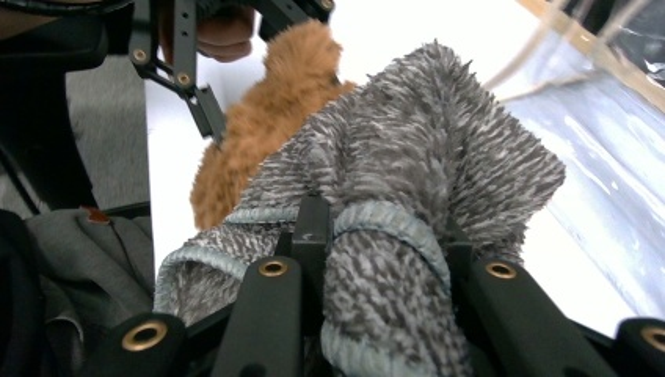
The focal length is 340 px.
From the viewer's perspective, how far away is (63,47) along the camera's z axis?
1.047ft

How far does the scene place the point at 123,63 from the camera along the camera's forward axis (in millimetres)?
1434

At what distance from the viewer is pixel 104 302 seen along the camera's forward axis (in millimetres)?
322

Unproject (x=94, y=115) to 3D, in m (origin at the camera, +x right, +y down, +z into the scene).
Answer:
(-0.875, -0.269, 1.247)

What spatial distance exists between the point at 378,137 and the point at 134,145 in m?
1.299

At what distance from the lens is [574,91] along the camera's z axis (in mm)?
373

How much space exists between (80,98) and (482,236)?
160.6 cm

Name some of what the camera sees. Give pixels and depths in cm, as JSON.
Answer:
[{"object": "grey knit garment", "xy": [408, 181], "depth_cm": 8.2}]

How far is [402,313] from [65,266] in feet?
1.206

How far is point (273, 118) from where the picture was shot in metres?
0.179

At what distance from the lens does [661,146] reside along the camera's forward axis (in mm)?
329

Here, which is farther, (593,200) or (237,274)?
(593,200)

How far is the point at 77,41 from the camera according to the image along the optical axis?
328mm

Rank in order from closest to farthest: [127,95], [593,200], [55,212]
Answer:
[593,200], [55,212], [127,95]

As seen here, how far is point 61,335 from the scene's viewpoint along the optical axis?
0.870ft

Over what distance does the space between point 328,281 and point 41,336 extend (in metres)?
0.292

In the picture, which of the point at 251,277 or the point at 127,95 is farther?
the point at 127,95

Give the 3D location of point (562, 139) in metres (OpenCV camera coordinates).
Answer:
(0.223, -0.048, 0.329)
